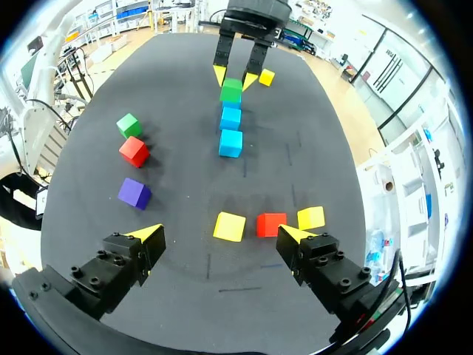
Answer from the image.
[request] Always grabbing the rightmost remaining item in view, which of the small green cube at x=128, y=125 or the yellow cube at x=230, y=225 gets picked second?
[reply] the small green cube
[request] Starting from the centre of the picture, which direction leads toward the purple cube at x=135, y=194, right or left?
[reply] left
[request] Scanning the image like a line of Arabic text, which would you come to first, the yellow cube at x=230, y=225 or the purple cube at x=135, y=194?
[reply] the yellow cube
